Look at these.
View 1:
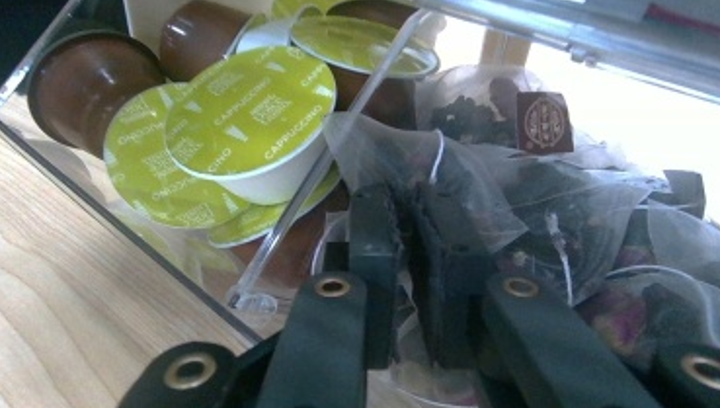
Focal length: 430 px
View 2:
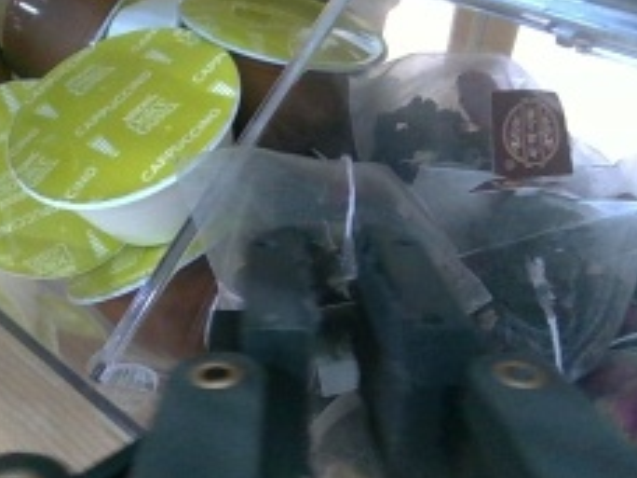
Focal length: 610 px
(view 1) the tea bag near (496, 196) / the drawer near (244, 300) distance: 6.5 cm.
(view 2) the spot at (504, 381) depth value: 6.9 cm.
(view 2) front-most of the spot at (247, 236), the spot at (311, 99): The spot at (247, 236).
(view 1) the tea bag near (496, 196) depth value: 9.0 cm.
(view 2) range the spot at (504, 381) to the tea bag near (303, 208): 4.2 cm.
